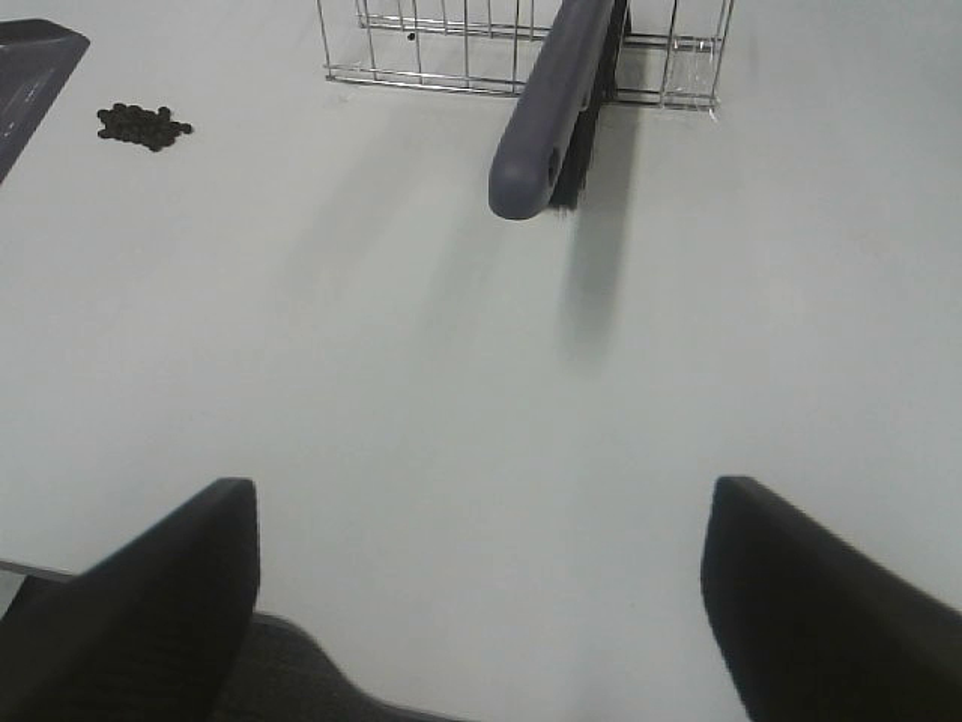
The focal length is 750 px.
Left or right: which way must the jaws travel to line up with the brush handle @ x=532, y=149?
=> right
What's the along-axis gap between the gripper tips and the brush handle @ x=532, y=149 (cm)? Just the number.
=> 22.9
